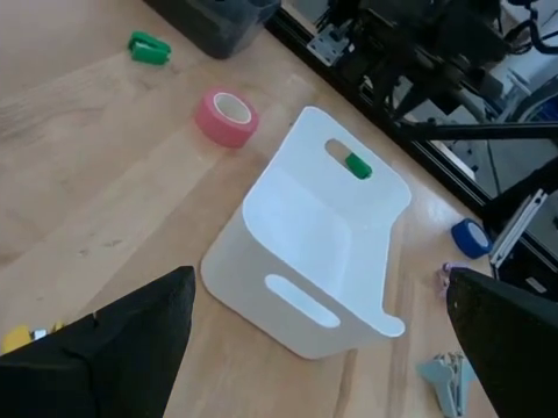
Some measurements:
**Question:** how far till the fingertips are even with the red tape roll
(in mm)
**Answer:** ~279 mm

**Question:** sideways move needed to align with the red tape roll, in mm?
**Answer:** Left by 66 mm

